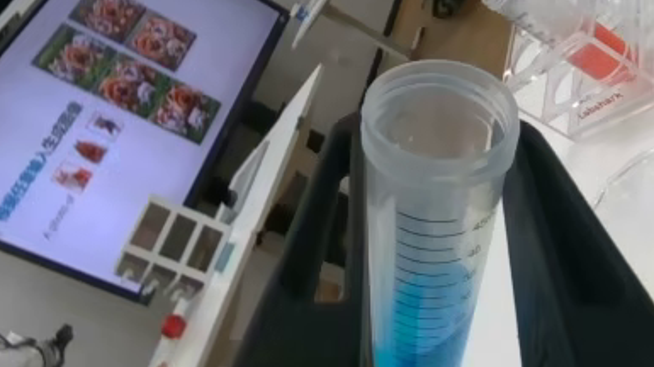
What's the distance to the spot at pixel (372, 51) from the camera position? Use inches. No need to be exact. About 164 in.
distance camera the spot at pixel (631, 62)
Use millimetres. Close to 321 mm.
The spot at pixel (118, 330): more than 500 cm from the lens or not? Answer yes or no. No.
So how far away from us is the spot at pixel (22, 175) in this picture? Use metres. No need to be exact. I'd say 2.65 m.
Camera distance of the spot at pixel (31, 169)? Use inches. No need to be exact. Roughly 105 in.
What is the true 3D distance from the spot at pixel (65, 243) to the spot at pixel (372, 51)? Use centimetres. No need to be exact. About 253 cm.
